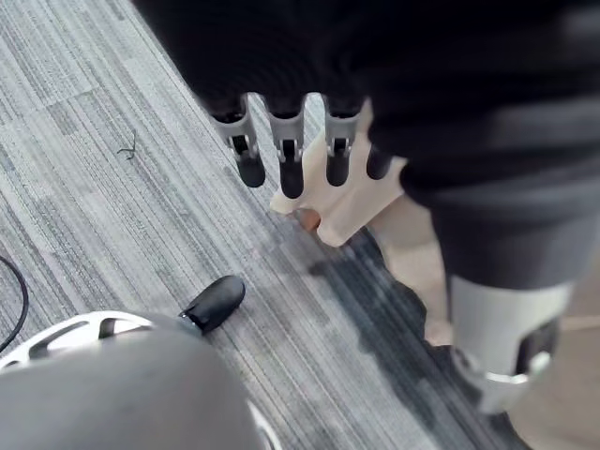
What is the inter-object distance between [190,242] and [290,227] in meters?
0.208

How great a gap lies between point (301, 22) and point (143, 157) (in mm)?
640

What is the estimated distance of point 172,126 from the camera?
61.2cm

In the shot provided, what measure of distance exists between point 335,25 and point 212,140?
629mm

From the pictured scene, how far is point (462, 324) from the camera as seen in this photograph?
0.075 metres

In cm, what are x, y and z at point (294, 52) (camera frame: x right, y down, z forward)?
(-0.3, -4.1, 6.5)

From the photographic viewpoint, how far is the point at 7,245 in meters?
0.515

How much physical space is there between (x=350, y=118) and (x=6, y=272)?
0.688 metres

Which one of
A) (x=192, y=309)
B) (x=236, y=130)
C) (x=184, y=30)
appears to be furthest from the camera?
(x=192, y=309)

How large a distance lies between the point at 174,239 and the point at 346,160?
0.499 metres

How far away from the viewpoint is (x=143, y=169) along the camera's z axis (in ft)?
1.915

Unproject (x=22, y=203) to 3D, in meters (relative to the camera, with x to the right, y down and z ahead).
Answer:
(-0.538, -0.056, 0.532)

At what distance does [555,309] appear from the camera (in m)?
0.063

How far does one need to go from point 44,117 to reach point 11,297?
1.154 ft

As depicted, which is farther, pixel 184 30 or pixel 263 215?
pixel 263 215

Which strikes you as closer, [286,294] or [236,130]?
[236,130]

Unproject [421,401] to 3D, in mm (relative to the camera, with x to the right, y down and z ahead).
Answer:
(246, 365, 618)

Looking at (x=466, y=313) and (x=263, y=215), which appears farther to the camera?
(x=263, y=215)

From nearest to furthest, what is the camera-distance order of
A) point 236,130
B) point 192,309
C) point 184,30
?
point 184,30 → point 236,130 → point 192,309

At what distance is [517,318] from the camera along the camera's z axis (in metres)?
0.064

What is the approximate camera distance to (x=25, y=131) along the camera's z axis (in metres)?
0.554

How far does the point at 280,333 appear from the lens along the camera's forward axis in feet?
1.921

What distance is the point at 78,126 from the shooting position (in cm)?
57.4
